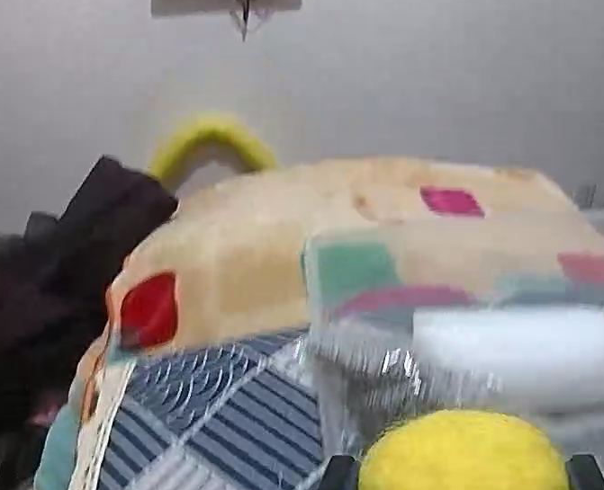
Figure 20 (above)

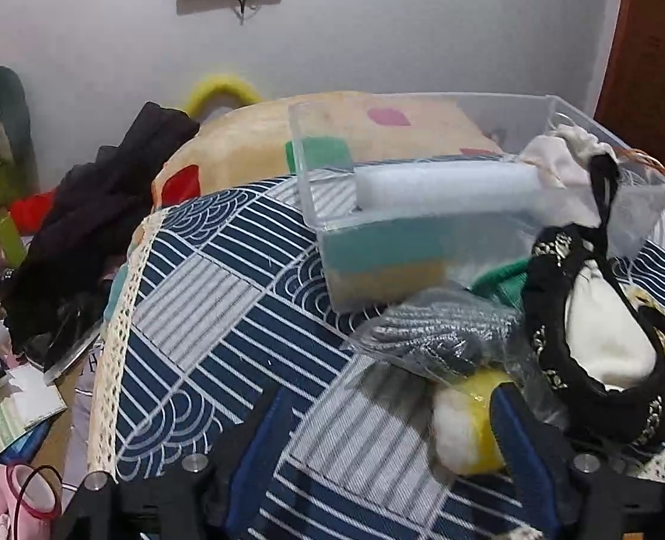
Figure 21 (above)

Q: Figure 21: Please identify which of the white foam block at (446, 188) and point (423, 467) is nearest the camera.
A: Point (423, 467).
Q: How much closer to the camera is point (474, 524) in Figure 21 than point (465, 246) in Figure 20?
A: 0.195 m.
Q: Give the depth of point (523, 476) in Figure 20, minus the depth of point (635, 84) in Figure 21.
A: -1.252 m.
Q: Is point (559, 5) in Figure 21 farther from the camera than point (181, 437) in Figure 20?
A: Yep.
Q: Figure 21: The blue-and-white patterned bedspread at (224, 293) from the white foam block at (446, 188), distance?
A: 0.151 m.
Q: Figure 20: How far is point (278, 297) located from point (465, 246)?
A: 0.305 m.
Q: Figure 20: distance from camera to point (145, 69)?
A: 1.460 m.
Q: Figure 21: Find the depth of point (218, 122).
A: 0.742 m.
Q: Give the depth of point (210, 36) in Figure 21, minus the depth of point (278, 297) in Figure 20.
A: 0.609 m.
